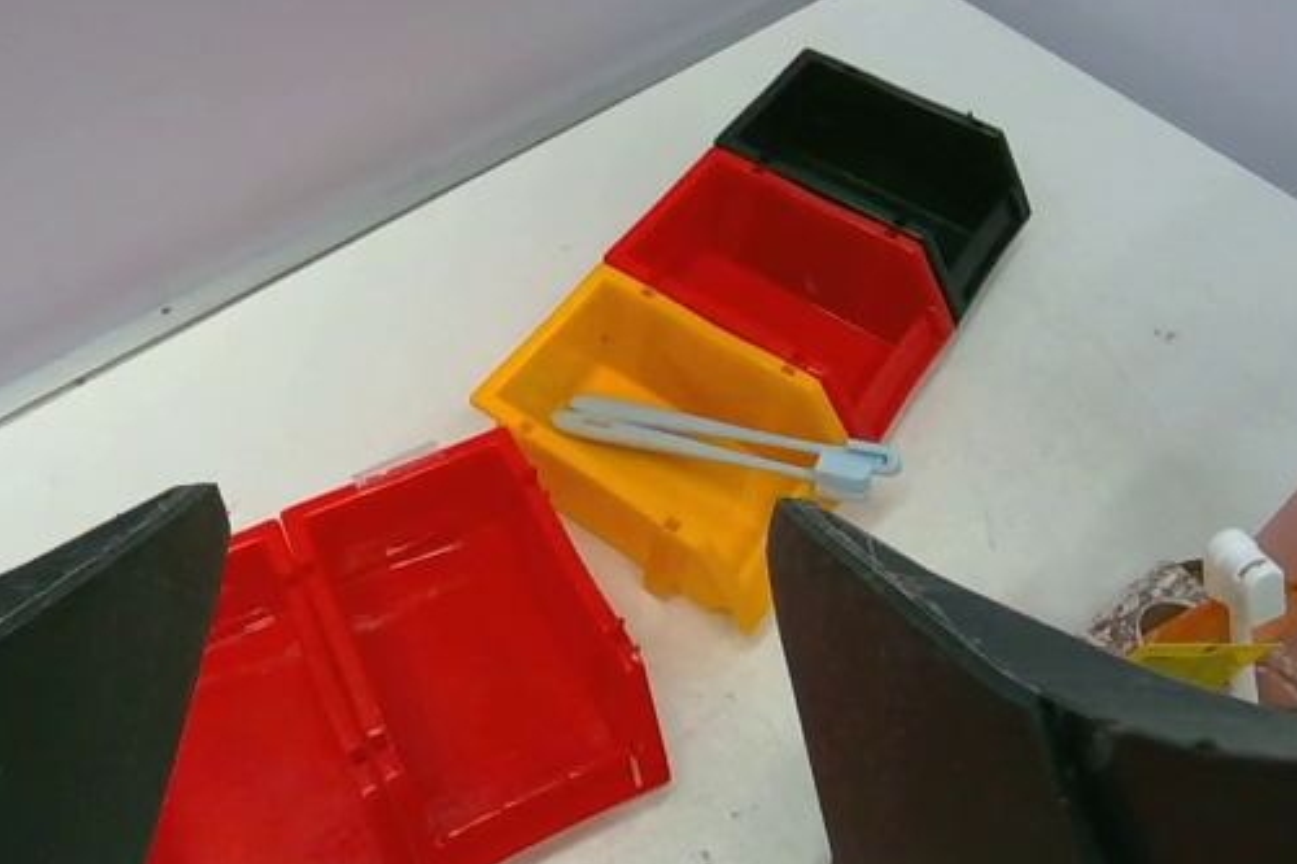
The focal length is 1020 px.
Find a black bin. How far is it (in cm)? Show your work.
Pixel: (862, 141)
Edges: (776, 79), (1007, 243)
Apparent size = √((1007 − 776)² + (243 − 79)²) = 283 px
True size ≈ 18.0 cm
Distance = focal length × true size ÷ apparent size = 1020 × 18.0 ÷ 283 = 64.9 cm
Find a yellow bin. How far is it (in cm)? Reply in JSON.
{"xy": [683, 354], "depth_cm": 57.1}
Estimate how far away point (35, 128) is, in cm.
53.7
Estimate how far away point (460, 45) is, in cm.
69.0
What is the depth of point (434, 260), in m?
0.683
